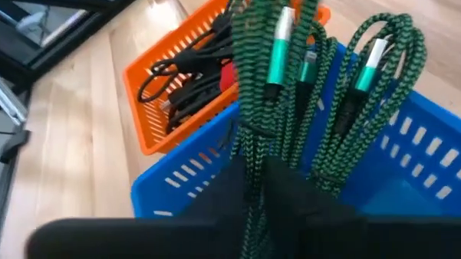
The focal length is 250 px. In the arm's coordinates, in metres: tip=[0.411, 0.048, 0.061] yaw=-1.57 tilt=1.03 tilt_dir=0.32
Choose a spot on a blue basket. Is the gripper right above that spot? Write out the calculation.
Blue basket: at (416, 175)
Spot straight below the gripper: (254, 165)
Offset right in the picture: about 0.068 m
Offset up in the picture: about 0.005 m (measured in the arm's xy plane; from this camera angle, the point appears below the landing spot)
Picture right, in the arm's axes = (cos(yaw), sin(yaw)) = (cos(-1.57), sin(-1.57)) = (0.001, -1.000)
Picture up, in the arm's axes = (-sin(yaw), cos(yaw)) = (1.000, 0.001)
Move = offset right * picture right + offset up * picture up = 0.068 * (0.001, -1.000) + 0.005 * (1.000, 0.001) = (0.005, -0.068) m
Target = tip + move = (0.411, 0.048) + (0.005, -0.068) = (0.416, -0.020) m
Distance to move = sqrt(0.005^2 + (-0.068)^2) = 0.068 m
Lined up (within 0.02 m)? 0.068 >= 0.02, so no
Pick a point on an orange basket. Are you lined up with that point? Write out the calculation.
Orange basket: at (159, 91)
Spot straight below the gripper: (254, 165)
Offset right in the picture: about -0.091 m
Offset up in the picture: about 0.095 m
Picture right, in the arm's axes = (cos(yaw), sin(yaw)) = (cos(-1.57), sin(-1.57)) = (0.001, -1.000)
Picture up, in the arm's axes = (-sin(yaw), cos(yaw)) = (1.000, 0.001)
Move = offset right * picture right + offset up * picture up = -0.091 * (0.001, -1.000) + 0.095 * (1.000, 0.001) = (0.095, 0.091) m
Target = tip + move = (0.411, 0.048) + (0.095, 0.091) = (0.506, 0.139) m
Distance to move = sqrt(0.095^2 + 0.091^2) = 0.132 m
Lined up (within 0.02 m)? 0.132 >= 0.02, so no
